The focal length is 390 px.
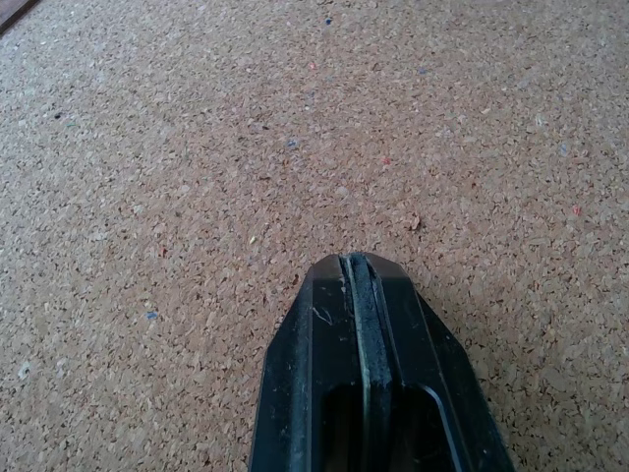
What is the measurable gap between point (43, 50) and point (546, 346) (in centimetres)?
20.8

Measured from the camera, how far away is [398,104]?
0.431ft

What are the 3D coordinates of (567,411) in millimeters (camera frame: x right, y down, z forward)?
(58, 40, 88)

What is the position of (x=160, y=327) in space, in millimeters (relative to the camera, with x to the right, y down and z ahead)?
(-41, 24, 104)

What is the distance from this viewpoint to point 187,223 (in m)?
0.117

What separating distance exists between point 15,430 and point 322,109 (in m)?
0.126

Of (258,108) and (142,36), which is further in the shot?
(142,36)

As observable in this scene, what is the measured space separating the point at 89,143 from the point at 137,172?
0.95 inches

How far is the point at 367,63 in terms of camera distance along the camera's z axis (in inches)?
5.53

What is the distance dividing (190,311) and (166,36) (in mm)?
116

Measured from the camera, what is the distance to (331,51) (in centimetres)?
14.4

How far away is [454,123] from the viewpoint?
0.126 metres

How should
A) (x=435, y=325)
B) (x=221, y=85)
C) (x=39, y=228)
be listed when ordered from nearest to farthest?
(x=435, y=325) → (x=39, y=228) → (x=221, y=85)

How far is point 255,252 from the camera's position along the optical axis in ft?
0.366

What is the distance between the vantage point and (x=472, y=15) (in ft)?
0.482

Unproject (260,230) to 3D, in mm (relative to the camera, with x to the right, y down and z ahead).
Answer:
(-16, -2, 114)

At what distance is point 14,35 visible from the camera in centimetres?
16.3

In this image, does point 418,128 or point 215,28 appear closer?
point 418,128

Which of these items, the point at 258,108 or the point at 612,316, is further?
the point at 258,108

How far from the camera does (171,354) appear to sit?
0.330ft

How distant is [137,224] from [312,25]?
0.333ft

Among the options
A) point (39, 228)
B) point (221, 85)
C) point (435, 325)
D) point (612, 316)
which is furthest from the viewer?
point (221, 85)

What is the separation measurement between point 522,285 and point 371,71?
88 millimetres
